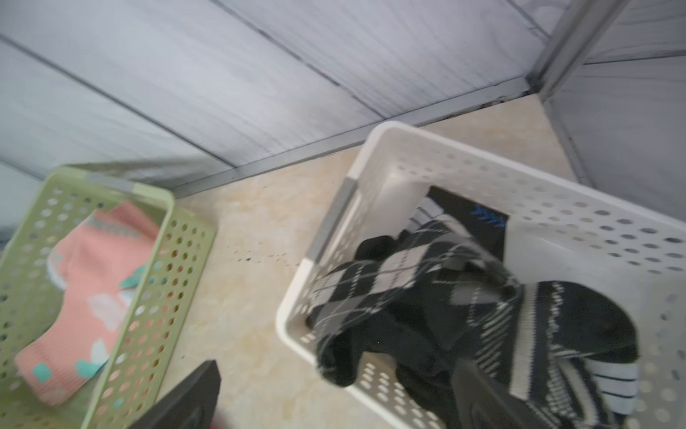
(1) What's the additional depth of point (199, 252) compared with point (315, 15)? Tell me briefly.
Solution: It's 98mm farther away.
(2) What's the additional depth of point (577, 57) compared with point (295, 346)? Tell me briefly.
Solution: It's 66mm farther away.
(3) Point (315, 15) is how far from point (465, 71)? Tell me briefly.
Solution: Best guess: 178mm.
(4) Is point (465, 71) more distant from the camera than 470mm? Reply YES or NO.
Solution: NO
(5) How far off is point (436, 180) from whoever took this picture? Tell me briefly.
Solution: Roughly 269mm.
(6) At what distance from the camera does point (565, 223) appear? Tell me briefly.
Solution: It's 215mm away.
